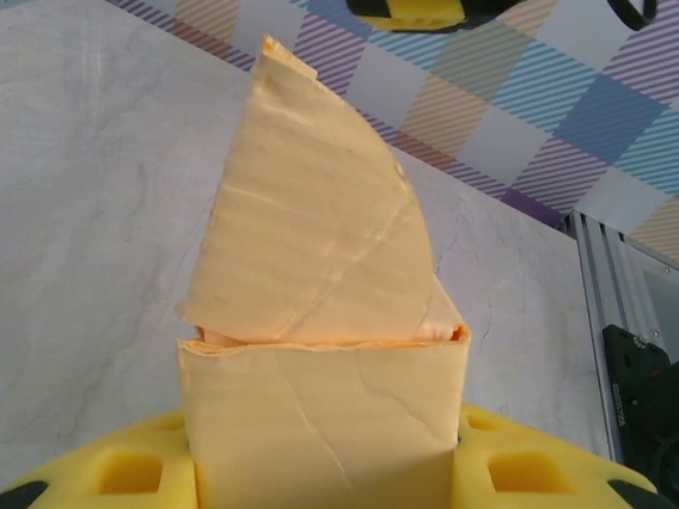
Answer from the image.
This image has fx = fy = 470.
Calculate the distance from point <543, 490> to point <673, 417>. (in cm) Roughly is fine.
Roughly 41 cm.
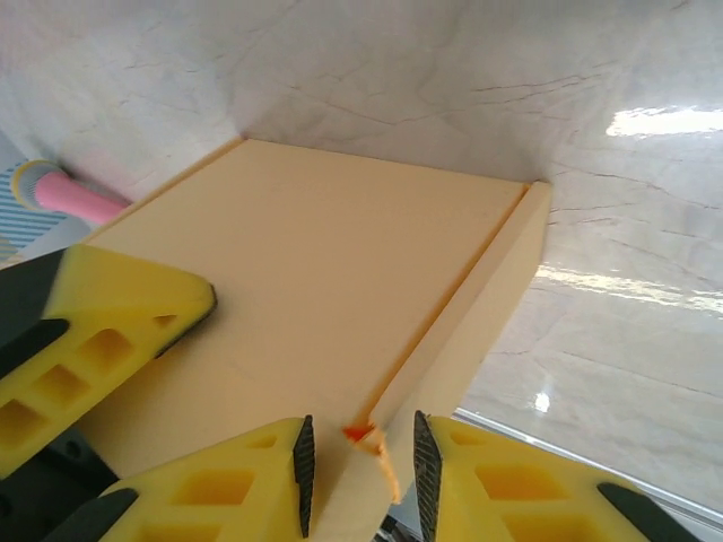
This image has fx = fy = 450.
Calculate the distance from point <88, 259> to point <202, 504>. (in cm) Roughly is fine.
Roughly 8 cm.
